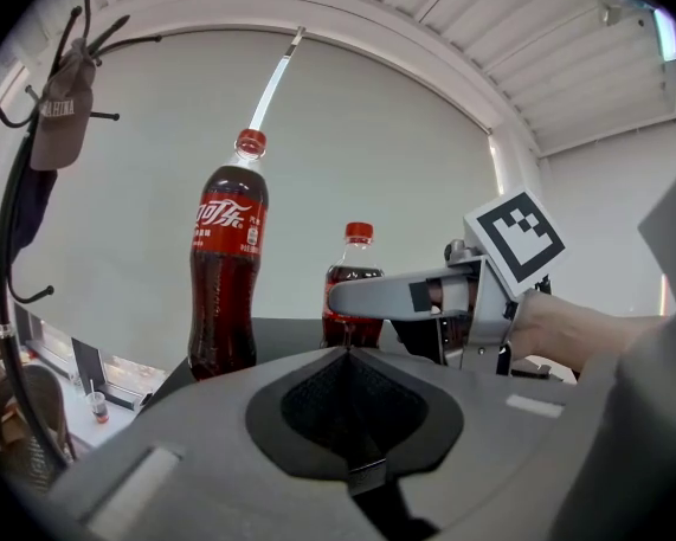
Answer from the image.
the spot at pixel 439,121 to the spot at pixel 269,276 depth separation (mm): 266
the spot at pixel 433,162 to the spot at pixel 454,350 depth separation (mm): 705
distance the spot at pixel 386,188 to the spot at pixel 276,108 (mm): 601
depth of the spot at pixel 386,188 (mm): 728
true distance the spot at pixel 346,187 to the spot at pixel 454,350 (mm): 684
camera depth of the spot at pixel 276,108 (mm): 571
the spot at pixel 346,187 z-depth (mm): 672
